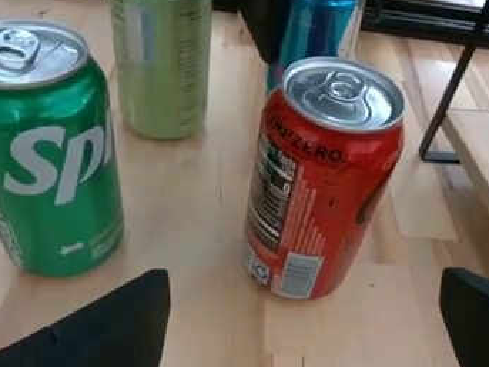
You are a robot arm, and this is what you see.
Teleop here, how wide is the red can located at 330,130 so I can set the jaws in cm?
Answer:
5.7 centimetres
how long the red can located at 330,130 is in cm?
Answer:
12.5 centimetres
How far from the camera would you say the Sprite can located at 22,89 is in cm?
Answer:
17.4 centimetres
